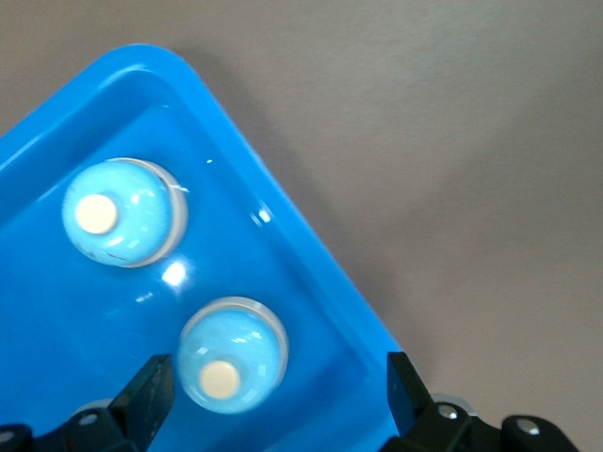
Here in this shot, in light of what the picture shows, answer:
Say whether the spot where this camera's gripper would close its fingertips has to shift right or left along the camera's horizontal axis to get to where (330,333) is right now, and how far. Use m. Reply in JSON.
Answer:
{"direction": "right", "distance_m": 0.027}

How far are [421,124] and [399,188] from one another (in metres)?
0.040

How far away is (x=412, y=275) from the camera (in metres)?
0.225

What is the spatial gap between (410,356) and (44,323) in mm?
234

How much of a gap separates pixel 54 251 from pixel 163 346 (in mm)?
91

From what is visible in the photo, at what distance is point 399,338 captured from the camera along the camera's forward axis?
0.228m

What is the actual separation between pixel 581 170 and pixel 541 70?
0.212 ft

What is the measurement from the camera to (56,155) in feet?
0.679

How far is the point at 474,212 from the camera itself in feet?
0.724

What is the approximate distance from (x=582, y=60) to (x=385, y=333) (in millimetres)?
195

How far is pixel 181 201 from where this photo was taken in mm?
217

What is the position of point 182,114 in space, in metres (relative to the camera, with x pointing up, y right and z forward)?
(0.067, -0.072, 0.214)

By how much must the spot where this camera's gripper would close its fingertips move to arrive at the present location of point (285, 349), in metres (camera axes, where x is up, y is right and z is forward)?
(-0.014, 0.000, 0.055)

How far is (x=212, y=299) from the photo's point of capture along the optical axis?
0.228 m

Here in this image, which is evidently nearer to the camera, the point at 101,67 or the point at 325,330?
the point at 101,67

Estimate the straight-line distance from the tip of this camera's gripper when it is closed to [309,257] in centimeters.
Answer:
5.5

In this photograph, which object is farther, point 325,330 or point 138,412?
point 325,330

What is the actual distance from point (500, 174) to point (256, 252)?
6.11 inches

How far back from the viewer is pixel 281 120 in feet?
0.723

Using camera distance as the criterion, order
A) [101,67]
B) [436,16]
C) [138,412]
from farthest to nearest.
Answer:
[436,16], [101,67], [138,412]

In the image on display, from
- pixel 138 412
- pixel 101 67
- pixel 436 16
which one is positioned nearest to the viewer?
pixel 138 412

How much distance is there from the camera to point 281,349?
0.208m

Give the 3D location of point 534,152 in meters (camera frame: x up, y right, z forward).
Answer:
(0.045, 0.138, 0.216)

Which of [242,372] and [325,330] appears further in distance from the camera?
[325,330]

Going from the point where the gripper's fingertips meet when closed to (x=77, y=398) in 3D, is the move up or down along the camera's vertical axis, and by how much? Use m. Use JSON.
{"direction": "down", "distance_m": 0.052}

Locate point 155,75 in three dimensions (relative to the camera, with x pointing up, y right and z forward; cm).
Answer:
(7.9, -7.7, 18.9)

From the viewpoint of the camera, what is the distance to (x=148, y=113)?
0.219 metres
